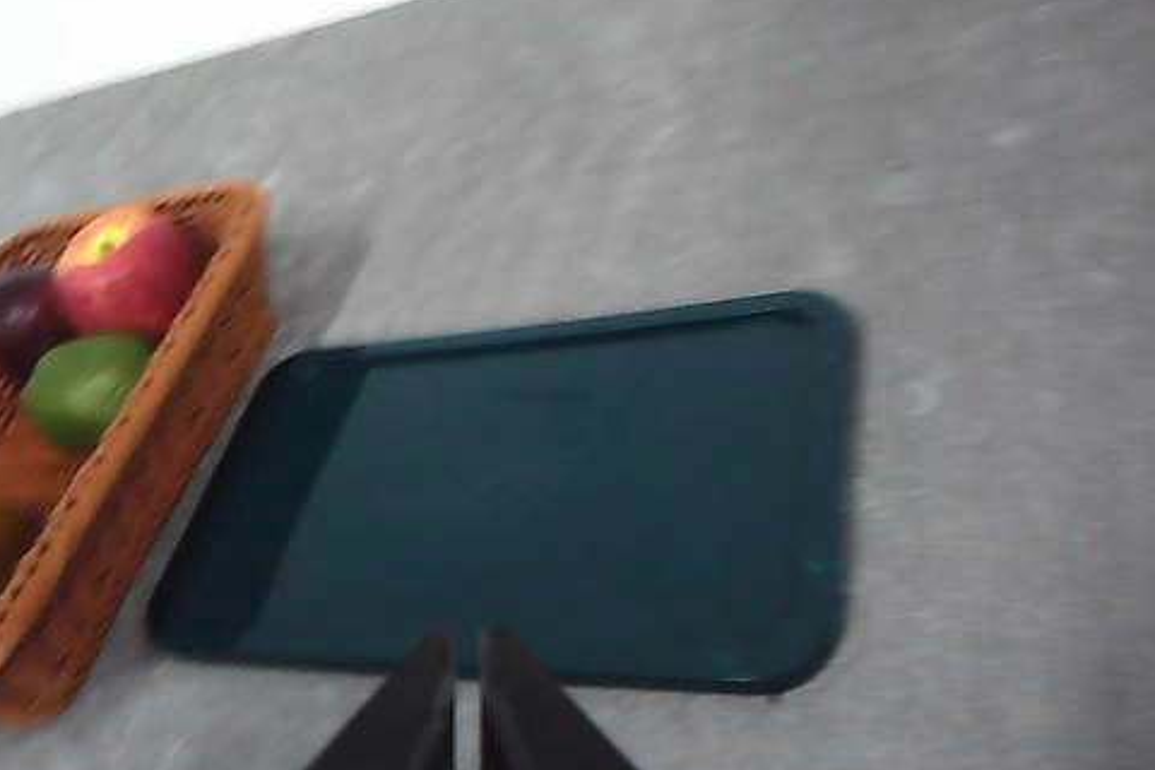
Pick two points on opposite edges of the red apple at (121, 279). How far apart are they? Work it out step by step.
True size ~ 6.4 cm
Endpoints: (90, 332), (159, 217)
Size in pixels = sqrt((159 - 90)**2 + (332 - 217)**2) = 134 px
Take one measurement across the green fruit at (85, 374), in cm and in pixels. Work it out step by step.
True size ~ 5.1 cm
Endpoints: (49, 433), (110, 335)
Size in pixels = sqrt((110 - 49)**2 + (433 - 335)**2) = 115 px
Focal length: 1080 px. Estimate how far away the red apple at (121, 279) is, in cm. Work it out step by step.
Distance = focal length * true size / size in pixels = 1080 * 6.4 / 134 = 51.6 cm
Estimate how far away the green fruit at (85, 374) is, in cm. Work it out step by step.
Distance = focal length * true size / size in pixels = 1080 * 5.1 / 115 = 47.9 cm
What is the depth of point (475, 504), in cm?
40.6
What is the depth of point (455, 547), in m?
0.395
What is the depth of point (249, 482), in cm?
46.8
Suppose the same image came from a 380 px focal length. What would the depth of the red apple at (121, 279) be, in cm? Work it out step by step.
Distance = focal length * true size / size in pixels = 380 * 6.4 / 134 = 18.1 cm
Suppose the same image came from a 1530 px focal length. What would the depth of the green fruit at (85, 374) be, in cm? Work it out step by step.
Distance = focal length * true size / size in pixels = 1530 * 5.1 / 115 = 67.9 cm
